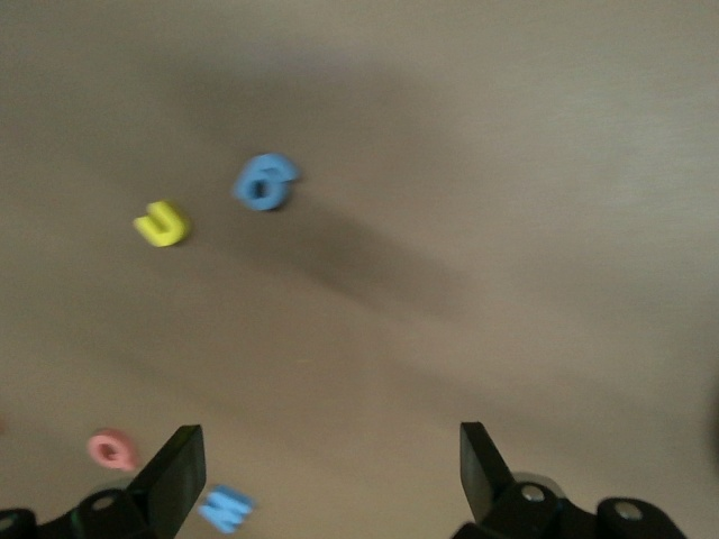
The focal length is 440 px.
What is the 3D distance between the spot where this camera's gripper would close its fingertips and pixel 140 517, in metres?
0.077

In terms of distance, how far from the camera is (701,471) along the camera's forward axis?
0.836 ft

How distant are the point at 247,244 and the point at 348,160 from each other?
0.081 m

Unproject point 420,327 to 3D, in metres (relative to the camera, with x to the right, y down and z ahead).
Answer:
(0.035, 0.033, 0.259)

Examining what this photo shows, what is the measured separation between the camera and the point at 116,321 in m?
0.304

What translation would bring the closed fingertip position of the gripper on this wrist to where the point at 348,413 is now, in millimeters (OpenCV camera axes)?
(2, 36, 127)

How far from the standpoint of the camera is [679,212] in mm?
212

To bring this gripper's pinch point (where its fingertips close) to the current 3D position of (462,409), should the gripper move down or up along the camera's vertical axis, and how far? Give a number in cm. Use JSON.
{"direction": "down", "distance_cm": 2.7}

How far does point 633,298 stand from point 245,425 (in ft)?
0.856

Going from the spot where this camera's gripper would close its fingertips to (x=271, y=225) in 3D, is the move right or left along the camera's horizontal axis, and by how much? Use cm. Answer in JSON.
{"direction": "left", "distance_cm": 4.3}

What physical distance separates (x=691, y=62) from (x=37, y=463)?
529 mm

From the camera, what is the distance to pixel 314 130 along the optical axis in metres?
0.234

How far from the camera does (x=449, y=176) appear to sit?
0.228m

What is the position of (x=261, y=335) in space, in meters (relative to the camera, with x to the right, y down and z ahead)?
(-0.066, 0.042, 0.283)

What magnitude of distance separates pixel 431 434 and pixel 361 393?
0.175ft

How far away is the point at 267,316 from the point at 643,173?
0.222 meters

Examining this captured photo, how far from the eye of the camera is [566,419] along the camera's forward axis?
0.856ft

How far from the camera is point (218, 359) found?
11.70 inches

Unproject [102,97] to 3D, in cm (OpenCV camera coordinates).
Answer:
(-15.1, -10.2, 25.1)

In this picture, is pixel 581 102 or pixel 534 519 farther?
pixel 581 102

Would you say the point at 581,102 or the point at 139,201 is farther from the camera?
the point at 139,201

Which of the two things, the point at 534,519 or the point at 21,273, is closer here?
the point at 534,519

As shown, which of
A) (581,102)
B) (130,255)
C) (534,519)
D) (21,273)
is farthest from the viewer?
(21,273)

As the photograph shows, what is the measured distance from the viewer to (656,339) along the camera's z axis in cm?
23.5

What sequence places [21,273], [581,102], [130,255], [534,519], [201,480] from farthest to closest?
[21,273] → [130,255] → [581,102] → [201,480] → [534,519]

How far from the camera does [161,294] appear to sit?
28.9 centimetres

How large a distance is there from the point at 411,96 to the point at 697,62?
4.98 inches
